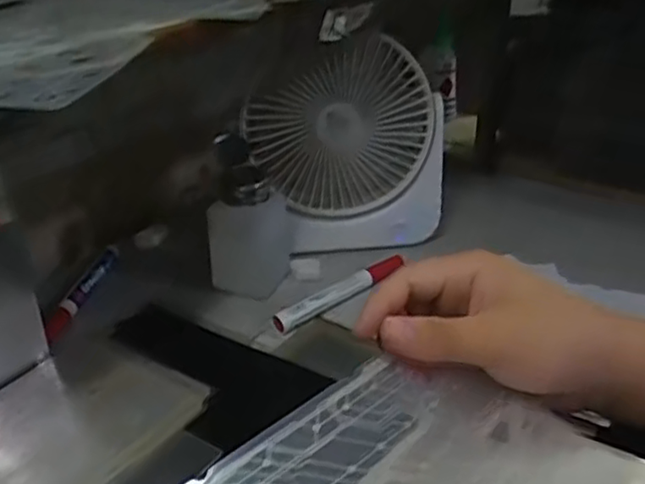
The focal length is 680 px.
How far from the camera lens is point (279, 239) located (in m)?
0.599

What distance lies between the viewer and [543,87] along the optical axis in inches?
32.62

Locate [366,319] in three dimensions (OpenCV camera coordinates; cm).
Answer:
(2.2, 3.9, 34.3)

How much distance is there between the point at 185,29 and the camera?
1.116 ft

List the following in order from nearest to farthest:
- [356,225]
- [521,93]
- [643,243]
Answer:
[356,225] → [643,243] → [521,93]

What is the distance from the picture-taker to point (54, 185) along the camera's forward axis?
667 millimetres

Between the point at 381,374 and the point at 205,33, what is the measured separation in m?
0.195

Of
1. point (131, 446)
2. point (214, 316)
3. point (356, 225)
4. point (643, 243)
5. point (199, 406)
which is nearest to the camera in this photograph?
point (131, 446)

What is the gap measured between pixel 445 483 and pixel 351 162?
1.181 feet

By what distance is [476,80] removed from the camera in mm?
908

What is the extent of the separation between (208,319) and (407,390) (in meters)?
0.259

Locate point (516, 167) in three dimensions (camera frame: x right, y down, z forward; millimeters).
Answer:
(253, -96, 883)

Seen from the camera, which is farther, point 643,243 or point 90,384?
point 643,243

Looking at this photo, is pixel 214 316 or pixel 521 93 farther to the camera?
pixel 521 93

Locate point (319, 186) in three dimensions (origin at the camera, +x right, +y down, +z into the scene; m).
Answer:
(-0.003, -0.052, 0.633)

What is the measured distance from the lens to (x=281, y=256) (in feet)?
1.972

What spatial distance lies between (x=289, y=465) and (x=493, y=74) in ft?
2.285

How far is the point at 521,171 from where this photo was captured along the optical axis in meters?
0.887

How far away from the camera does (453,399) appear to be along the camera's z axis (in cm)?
33.7

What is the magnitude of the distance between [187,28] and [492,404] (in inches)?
9.56

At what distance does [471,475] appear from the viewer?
0.999ft

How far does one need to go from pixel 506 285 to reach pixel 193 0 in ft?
2.121

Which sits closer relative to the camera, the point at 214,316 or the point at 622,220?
the point at 214,316
